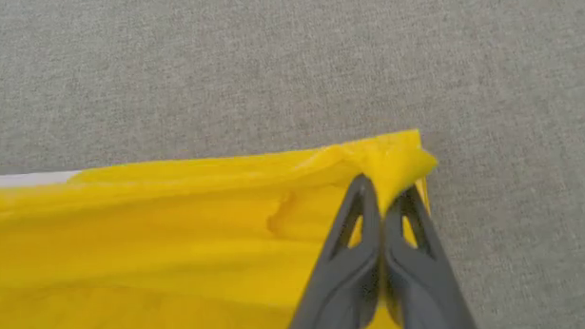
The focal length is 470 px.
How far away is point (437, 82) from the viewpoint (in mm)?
197

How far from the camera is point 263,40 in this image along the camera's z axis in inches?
9.12

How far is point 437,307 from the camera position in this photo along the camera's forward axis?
68 mm

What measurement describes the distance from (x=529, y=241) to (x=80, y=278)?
0.583 ft

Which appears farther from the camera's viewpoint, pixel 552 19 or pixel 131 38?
pixel 131 38

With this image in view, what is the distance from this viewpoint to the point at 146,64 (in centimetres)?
24.7

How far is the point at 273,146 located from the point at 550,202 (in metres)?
0.116

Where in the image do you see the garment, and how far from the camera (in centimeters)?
(62, 280), 21.2 centimeters

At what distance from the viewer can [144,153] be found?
0.227 m

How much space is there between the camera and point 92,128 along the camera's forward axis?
240 millimetres

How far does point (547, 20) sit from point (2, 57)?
28.4cm

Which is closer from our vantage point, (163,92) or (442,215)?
(442,215)

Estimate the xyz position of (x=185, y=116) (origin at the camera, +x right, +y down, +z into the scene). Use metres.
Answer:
(-0.049, -0.023, 0.228)

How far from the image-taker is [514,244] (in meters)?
0.168

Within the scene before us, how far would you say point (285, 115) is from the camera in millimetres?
213

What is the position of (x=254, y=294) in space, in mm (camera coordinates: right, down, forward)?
(-13, 49, 187)

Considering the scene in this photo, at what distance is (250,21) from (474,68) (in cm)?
11.3

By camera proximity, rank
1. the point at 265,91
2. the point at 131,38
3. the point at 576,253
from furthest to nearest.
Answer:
the point at 131,38
the point at 265,91
the point at 576,253
